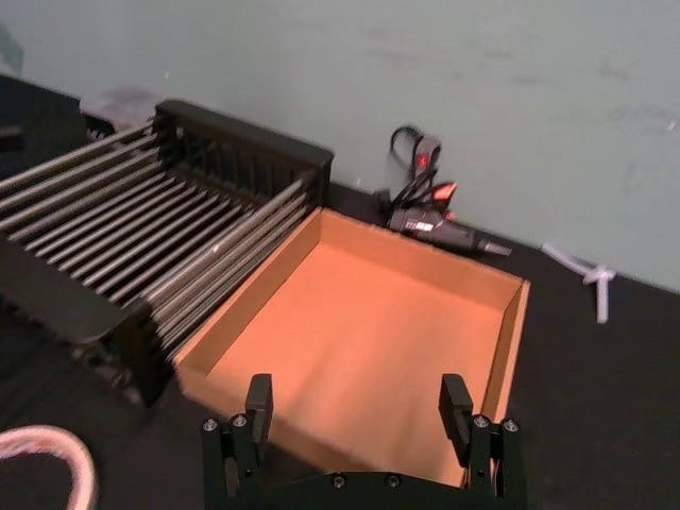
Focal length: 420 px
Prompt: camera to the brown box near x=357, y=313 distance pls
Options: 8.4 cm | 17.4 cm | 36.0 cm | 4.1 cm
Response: 36.0 cm

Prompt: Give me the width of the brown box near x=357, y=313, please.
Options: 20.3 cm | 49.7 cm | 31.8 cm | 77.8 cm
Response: 20.3 cm

